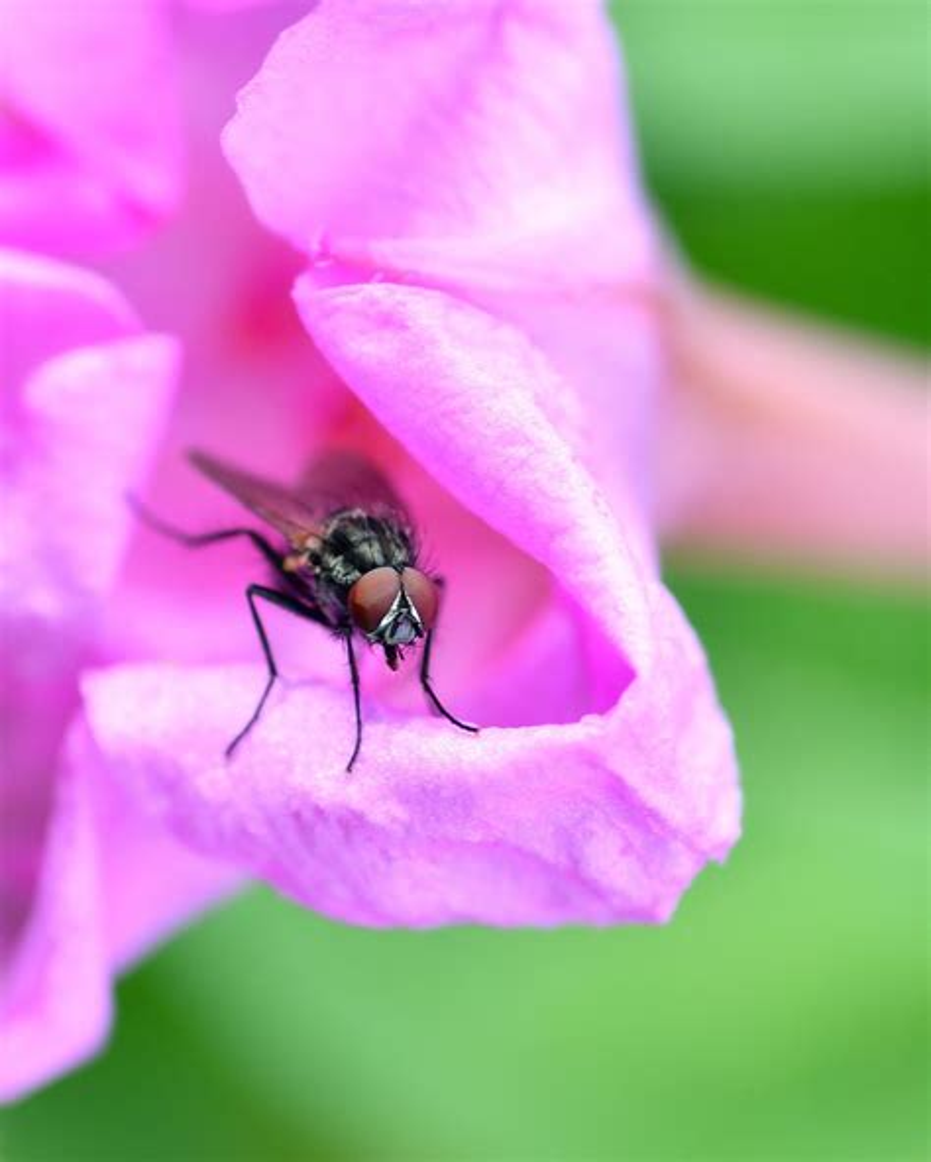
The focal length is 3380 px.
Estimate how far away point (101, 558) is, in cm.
8.2
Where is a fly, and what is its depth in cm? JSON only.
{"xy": [330, 566], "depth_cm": 8.1}
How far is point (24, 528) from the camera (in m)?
0.082
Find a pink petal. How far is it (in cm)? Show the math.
Pixel: (427, 772)
Endpoints: (427, 919), (503, 324)
Size in pixels = √((503 - 427)² + (919 - 324)²) = 600 px
True size ≈ 1.3 cm
Depth = focal length · true size / size in pixels = 3380 · 1.3 / 600 = 7.3 cm
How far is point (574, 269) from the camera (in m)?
0.087
